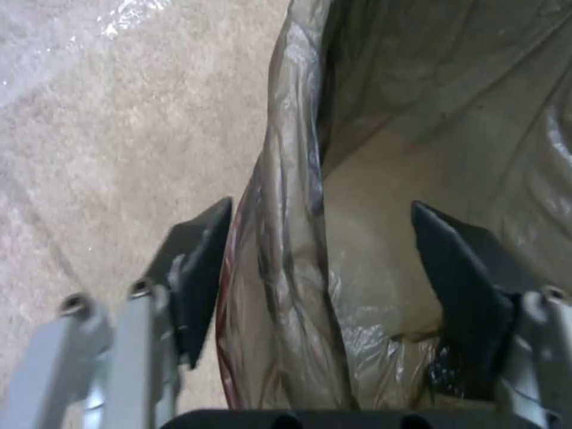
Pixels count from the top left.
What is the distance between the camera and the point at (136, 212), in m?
Approximately 0.284m.
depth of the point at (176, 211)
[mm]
Approximately 296mm.
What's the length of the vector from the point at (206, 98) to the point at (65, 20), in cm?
Approximately 15.5cm.
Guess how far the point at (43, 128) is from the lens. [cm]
Approximately 27.7cm.
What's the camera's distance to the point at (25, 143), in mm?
Approximately 269mm.
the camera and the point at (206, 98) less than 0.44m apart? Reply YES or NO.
YES.
